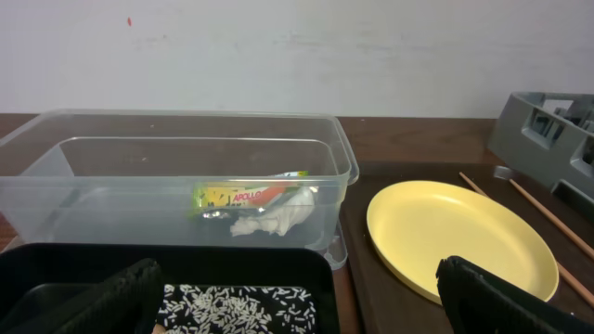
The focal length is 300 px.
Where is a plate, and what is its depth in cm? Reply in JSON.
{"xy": [433, 222], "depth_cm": 35.7}
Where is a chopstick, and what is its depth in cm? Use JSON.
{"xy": [572, 281], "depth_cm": 29.4}
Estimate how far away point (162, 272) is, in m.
0.265
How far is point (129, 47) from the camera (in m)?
0.514
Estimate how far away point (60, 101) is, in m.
0.548
